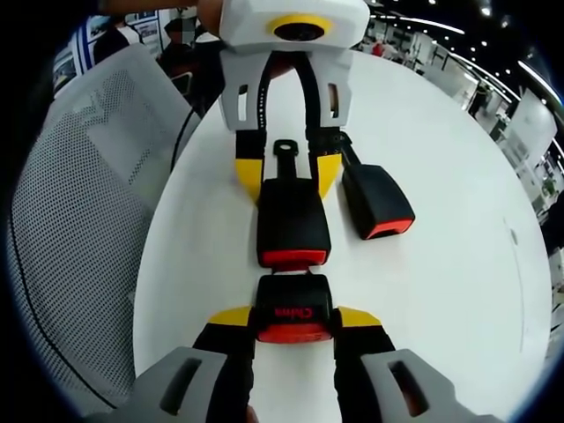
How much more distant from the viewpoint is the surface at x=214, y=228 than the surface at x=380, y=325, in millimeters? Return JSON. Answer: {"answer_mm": 89}
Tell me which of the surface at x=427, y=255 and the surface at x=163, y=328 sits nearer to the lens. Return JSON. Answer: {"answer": "surface at x=163, y=328"}
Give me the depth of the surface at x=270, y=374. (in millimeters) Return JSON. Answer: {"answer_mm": 106}
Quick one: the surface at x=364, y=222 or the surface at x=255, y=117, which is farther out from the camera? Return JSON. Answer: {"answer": "surface at x=364, y=222"}
